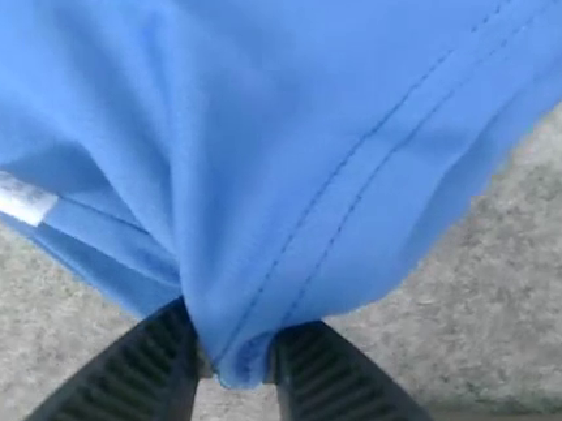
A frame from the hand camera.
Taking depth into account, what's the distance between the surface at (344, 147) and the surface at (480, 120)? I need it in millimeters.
approximately 31 millimeters
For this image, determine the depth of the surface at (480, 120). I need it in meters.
approximately 0.131 meters
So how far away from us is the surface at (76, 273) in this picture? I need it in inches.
approximately 6.0 inches
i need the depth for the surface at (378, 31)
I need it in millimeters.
approximately 127 millimeters
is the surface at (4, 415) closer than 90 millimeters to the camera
no
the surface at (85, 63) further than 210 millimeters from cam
no
